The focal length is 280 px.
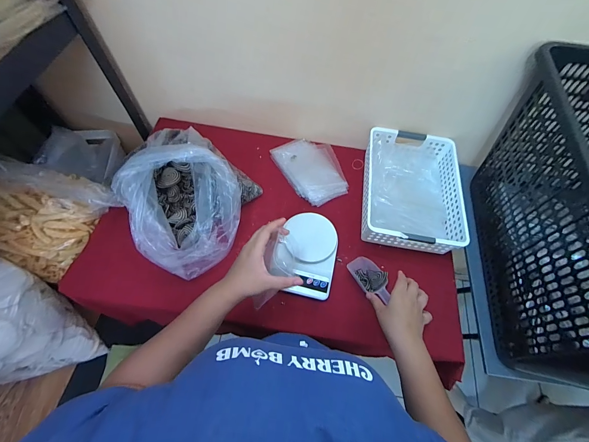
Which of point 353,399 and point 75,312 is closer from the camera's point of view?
point 353,399

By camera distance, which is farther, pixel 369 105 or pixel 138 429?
pixel 369 105

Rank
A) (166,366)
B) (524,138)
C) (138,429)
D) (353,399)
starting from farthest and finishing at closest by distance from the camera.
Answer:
(524,138) → (166,366) → (353,399) → (138,429)

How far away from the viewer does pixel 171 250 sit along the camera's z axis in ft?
1.743

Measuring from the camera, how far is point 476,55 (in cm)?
59.1

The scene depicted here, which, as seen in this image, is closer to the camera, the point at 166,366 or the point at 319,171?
the point at 166,366

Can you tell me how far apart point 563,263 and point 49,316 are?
2.980 ft

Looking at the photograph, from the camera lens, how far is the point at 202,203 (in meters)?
0.602

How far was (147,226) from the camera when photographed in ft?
1.728

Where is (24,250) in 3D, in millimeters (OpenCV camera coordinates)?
(-556, 60, 573)

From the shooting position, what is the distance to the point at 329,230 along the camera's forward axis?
2.001 ft

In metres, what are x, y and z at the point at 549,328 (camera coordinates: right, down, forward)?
(0.375, 0.158, 0.410)

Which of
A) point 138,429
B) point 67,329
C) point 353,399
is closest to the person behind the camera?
point 138,429

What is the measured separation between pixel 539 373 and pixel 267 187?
618 mm

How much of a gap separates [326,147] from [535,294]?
52.6 centimetres

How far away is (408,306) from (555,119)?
36.5 centimetres

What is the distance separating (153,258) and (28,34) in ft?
1.317

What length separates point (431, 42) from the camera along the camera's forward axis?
597 millimetres

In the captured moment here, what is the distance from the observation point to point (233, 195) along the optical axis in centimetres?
58.1

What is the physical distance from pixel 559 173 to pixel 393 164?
0.317m

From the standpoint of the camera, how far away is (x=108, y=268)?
61.1 cm

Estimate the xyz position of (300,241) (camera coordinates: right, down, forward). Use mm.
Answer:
(12, 44, 591)

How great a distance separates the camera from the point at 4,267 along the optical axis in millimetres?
528
